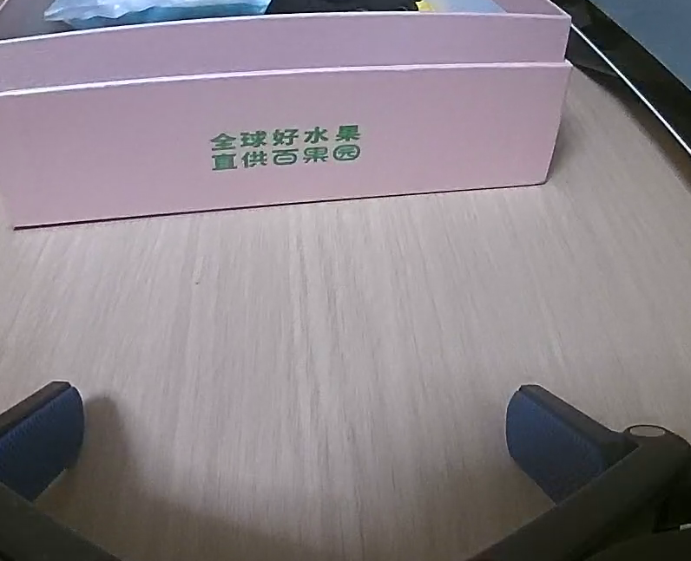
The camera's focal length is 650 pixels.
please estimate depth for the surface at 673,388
6.5 inches
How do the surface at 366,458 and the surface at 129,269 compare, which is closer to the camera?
the surface at 366,458
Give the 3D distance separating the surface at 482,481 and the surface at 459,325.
2.0 inches
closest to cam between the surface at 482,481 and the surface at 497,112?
the surface at 482,481
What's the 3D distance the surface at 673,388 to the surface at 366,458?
3.5 inches
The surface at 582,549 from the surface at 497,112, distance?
6.6 inches
